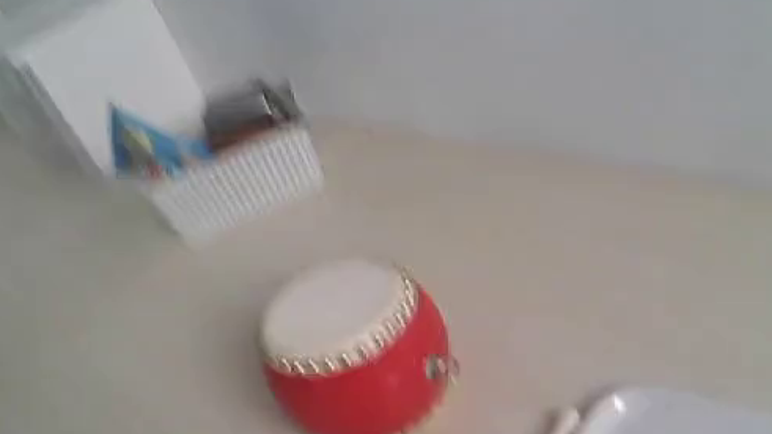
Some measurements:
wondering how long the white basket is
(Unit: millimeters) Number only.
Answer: 196
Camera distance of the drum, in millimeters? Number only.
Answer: 510
